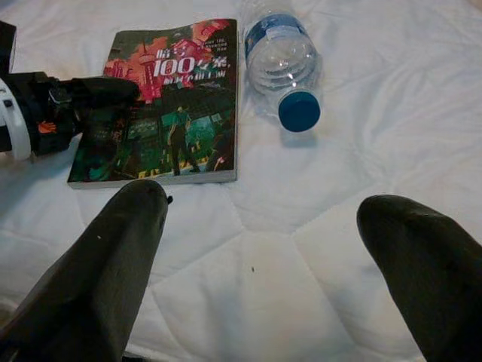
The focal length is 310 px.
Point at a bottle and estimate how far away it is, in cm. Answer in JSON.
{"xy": [283, 59], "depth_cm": 26.5}
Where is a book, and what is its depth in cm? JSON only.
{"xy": [176, 136], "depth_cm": 27.4}
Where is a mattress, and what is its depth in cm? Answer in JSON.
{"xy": [265, 274], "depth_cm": 22.6}
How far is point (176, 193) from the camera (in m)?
0.260
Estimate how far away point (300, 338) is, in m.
0.217
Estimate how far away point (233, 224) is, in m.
0.242
